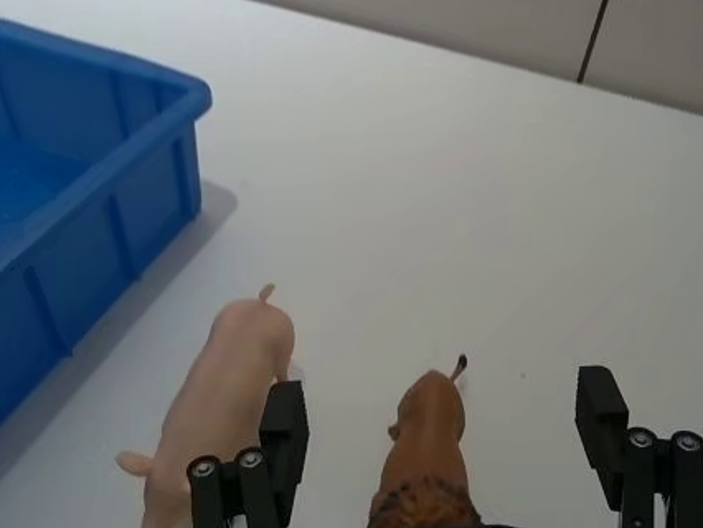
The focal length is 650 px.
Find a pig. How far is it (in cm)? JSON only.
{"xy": [215, 414], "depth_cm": 21.0}
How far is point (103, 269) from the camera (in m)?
0.275
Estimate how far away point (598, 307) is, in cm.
33.0
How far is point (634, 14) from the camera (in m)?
0.471
